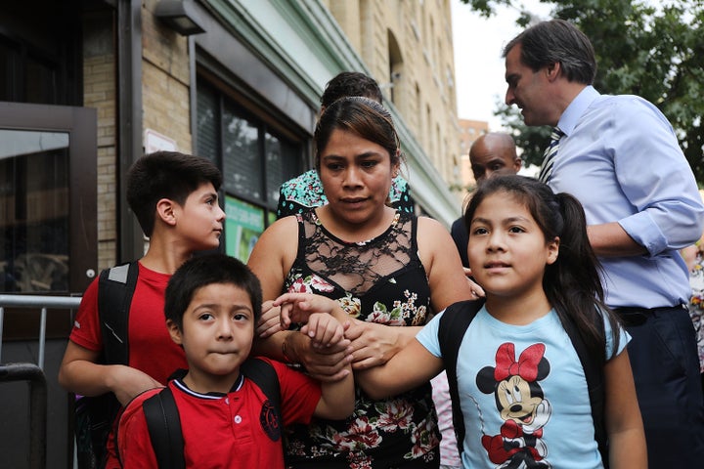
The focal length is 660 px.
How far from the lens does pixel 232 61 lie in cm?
729

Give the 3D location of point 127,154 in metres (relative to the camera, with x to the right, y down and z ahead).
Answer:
(-1.83, -0.65, 5.36)

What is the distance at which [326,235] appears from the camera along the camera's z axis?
7.00 ft

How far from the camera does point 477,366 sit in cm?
198

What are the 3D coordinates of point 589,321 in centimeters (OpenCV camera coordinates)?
(71, 26, 197)

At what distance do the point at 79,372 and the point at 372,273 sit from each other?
1122 mm

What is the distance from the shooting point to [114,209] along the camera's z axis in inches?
211

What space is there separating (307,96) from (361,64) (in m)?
3.39

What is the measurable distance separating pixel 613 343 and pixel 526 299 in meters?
0.28

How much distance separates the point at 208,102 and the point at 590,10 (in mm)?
6441

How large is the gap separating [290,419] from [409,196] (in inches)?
58.7

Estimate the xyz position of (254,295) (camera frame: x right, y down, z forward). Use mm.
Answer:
(-306, 192, 2070)

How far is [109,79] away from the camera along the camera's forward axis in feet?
17.9

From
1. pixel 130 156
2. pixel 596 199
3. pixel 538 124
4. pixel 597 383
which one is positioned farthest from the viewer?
pixel 130 156

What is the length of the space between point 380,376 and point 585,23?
996 centimetres

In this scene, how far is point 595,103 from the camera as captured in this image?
2594 millimetres

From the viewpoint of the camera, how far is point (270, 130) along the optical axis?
925 cm

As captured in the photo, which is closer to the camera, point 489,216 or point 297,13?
point 489,216

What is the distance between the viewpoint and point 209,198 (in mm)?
2768

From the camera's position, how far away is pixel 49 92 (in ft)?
18.2

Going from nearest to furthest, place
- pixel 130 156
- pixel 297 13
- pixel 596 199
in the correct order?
1. pixel 596 199
2. pixel 130 156
3. pixel 297 13

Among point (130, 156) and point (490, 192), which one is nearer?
point (490, 192)
